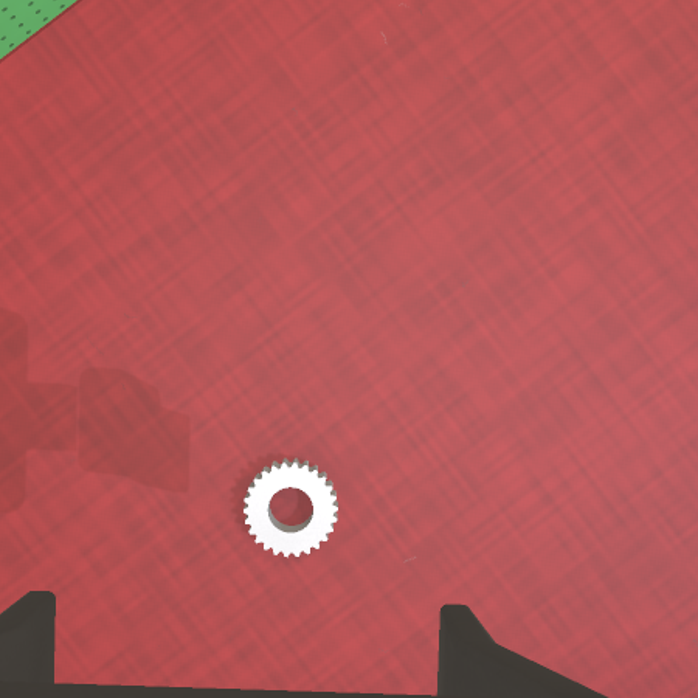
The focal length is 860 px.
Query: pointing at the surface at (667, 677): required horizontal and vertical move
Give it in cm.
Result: right: 12.6 centimeters; down: 5.5 centimeters
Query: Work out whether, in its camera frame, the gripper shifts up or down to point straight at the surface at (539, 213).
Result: up
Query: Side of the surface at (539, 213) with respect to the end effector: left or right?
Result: right
